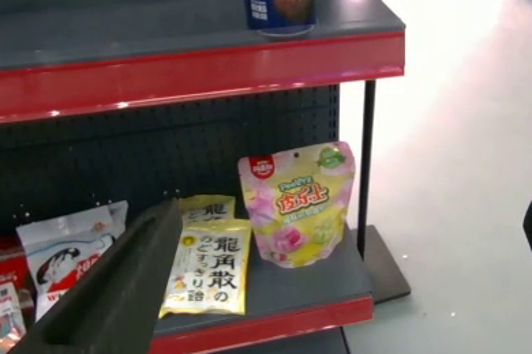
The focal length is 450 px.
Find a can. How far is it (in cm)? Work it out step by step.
Location: (280, 4)
Edge pixels: (246, 10), (314, 10)
Apparent size = 314 - 246 = 68 px
Physical size ≈ 5.8 cm
Depth = focal length × physical size / apparent size = 450 × 5.8 / 68 = 38.4 cm
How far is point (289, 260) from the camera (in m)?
0.75
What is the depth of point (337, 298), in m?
0.71
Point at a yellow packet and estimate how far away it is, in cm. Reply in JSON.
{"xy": [210, 264], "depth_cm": 73.2}
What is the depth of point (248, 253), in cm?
78.0
